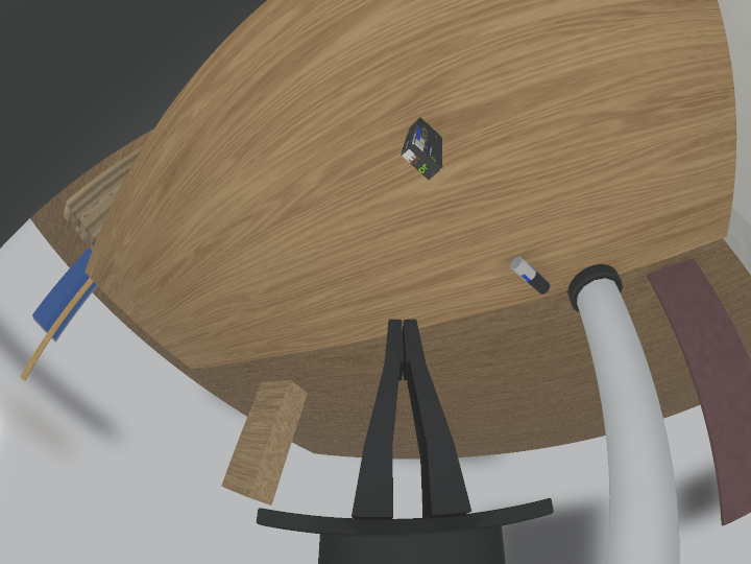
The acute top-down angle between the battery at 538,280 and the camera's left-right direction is 33 degrees.
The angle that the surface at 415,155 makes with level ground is 0 degrees.
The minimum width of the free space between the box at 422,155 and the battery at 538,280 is 18.8 centimeters.
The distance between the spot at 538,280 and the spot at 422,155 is 26.2 centimeters.
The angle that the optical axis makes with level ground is 45 degrees.
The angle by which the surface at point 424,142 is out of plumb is 0 degrees.
